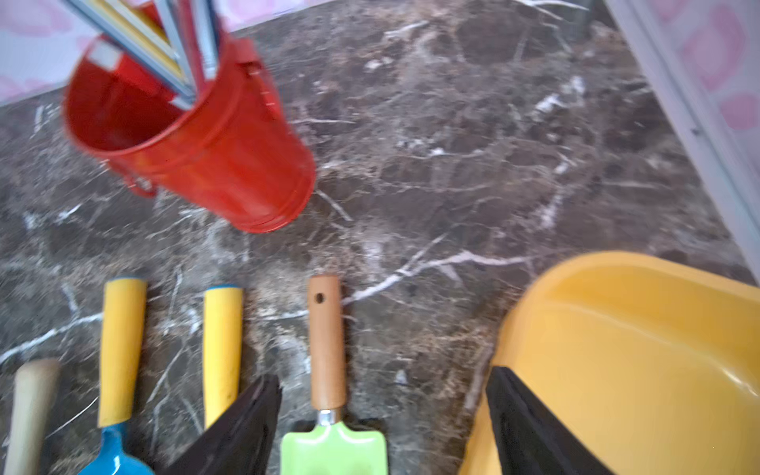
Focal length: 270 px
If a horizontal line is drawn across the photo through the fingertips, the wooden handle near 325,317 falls above it.
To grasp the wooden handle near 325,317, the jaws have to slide left.
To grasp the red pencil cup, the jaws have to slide left.
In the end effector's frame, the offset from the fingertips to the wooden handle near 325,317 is 4.0 cm left, 3.5 cm down and 7.5 cm forward.
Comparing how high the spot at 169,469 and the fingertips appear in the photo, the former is lower.
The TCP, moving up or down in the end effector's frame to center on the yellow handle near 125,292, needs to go 4.5 cm down.
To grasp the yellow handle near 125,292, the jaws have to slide left.
